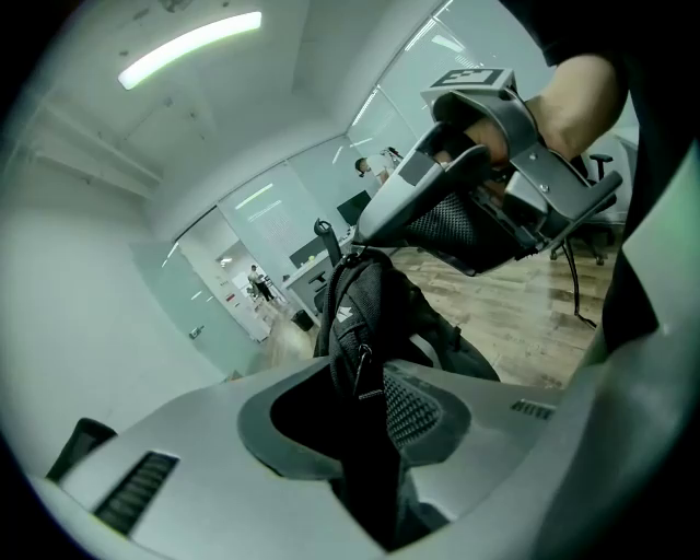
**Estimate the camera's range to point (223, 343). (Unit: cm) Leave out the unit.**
200.6

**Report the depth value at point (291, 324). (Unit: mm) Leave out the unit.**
3282

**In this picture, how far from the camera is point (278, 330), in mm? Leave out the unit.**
3384

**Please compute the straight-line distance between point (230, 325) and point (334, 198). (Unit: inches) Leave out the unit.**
117.1

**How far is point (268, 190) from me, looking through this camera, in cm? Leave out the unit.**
258.1

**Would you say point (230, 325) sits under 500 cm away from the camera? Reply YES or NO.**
YES

